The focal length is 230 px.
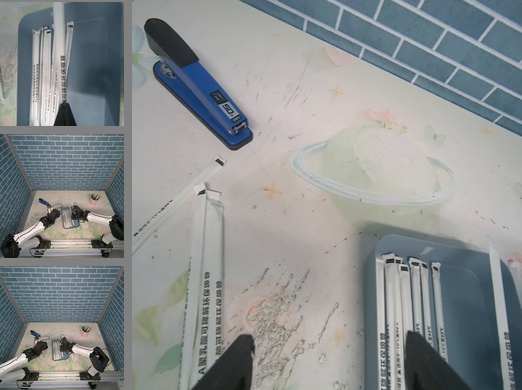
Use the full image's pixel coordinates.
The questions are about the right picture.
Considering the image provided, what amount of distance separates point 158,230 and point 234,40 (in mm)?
312

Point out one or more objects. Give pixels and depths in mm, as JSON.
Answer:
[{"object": "table", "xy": [327, 79], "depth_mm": 407}]

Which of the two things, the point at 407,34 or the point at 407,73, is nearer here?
the point at 407,34

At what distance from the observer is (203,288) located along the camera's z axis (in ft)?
0.70

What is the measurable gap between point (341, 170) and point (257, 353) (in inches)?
8.81

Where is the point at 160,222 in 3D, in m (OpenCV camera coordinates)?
(-0.169, 0.027, 0.228)

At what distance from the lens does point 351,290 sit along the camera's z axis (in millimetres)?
251

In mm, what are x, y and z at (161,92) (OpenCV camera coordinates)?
(-213, -123, 299)

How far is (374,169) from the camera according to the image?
34.0 centimetres

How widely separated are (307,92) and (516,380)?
441 mm

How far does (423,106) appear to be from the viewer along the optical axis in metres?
0.45

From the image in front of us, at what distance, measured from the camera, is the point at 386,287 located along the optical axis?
10.13 inches

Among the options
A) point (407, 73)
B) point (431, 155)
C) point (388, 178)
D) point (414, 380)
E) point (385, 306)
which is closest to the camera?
point (414, 380)

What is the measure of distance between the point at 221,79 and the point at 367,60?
301 mm

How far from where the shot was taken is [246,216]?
0.840 ft

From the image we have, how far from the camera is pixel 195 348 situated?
191mm

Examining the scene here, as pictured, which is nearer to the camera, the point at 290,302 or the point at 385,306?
the point at 290,302

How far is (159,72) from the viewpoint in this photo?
0.30 metres
